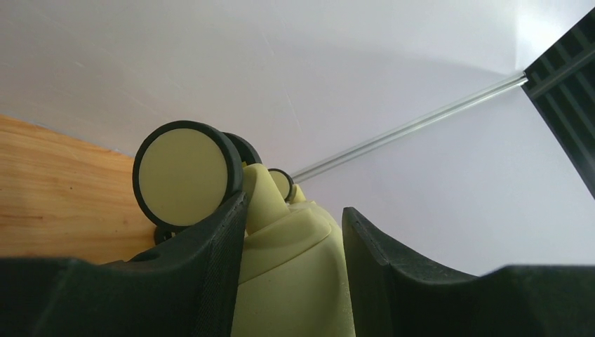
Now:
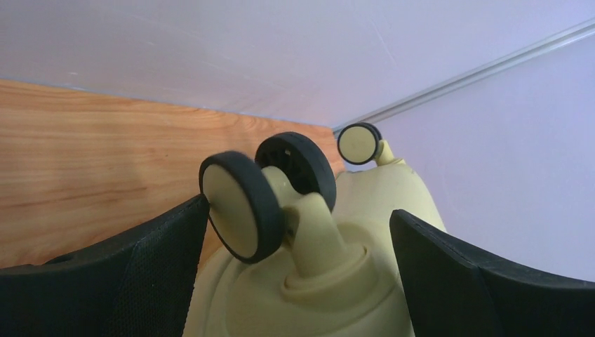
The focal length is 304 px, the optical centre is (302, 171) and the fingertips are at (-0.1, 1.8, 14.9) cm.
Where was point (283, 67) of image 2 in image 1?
[204, 114]
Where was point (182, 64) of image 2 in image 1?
[104, 92]
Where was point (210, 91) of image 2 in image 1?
[127, 130]
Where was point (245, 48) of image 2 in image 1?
[171, 87]
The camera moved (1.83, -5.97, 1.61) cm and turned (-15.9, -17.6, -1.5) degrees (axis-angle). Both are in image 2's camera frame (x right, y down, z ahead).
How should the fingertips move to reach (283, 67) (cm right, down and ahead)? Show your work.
In image 1: (204, 114)
Lens distortion: small
Corrected for the turn = (204, 114) rotated by (15.9, 17.6, 1.5) degrees = (299, 23)
Parallax in y = 23 - 67 = -44 px
Pixels from centre = 23 - 171 = -148 px
Depth = (focal length * move down - pixels from centre * move ahead) / parallax = (304 * (-5.97) - (-148) * 1.61) / (-44) = (-1814.88 - (-238.28)) / (-44) = -1576.6 / (-44) = 35.8 cm
Right of the camera = (x - centre x) * depth / focal length = (283 - 302) * 35.8 / 304 = -2.2 cm
Down from the camera = (y - centre y) * depth / focal length = (67 - 171) * 35.8 / 304 = -12.2 cm
Offset = (right, down, depth) - fingertips = (-2.2, -12.2, 35.8) - (-0.1, 1.8, 14.9) = (-2.1, -14.0, 20.9) cm
Between the fingers? no
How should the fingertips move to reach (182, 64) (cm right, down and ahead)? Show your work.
In image 1: (104, 92)
Lens distortion: small
Corrected for the turn = (104, 92) rotated by (15.9, 17.6, 1.5) degrees = (207, 7)
Parallax in y = 7 - 64 = -57 px
Pixels from centre = 7 - 171 = -164 px
Depth = (focal length * move down - pixels from centre * move ahead) / parallax = (304 * (-5.97) - (-164) * 1.61) / (-57) = (-1814.88 - (-264.04)) / (-57) = -1550.84 / (-57) = 27.2 cm
Right of the camera: about -10.9 cm
Down from the camera: about -9.7 cm
Offset = (right, down, depth) - fingertips = (-10.9, -9.7, 27.2) - (-0.1, 1.8, 14.9) = (-10.8, -11.5, 12.3) cm
Between the fingers? no
